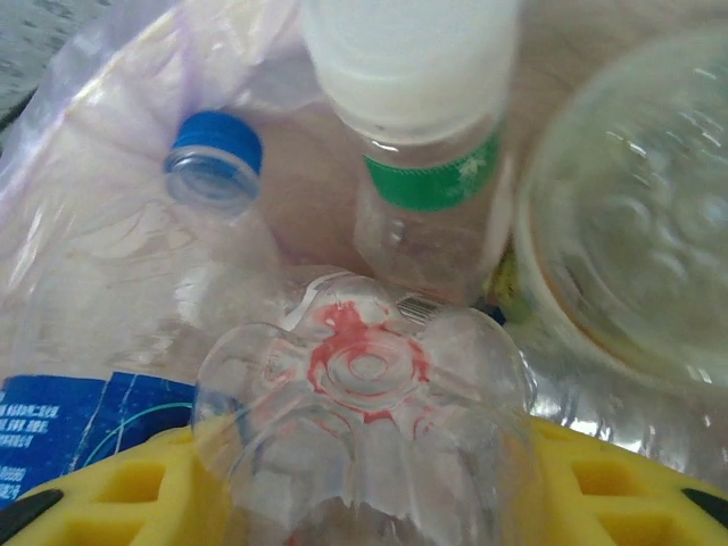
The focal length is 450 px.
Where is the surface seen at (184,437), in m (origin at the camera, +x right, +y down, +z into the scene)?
(-0.033, 0.030, 0.081)

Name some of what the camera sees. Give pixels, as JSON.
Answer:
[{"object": "clear bottle", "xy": [364, 399]}, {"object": "green label", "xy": [428, 187]}, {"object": "blue-capped bottle", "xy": [212, 152]}]

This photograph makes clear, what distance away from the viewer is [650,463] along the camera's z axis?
7.0 centimetres

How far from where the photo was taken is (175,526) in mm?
59

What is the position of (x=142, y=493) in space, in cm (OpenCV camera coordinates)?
(-3.6, 3.6, 7.2)

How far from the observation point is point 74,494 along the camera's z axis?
0.063 meters

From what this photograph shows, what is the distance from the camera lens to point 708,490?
0.062 metres

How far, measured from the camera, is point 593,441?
7.8 centimetres

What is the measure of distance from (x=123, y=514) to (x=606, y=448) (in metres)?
0.075

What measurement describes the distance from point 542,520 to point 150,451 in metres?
0.065

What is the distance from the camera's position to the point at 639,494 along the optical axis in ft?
0.210

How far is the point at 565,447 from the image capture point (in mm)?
75

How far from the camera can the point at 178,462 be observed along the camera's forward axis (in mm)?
72
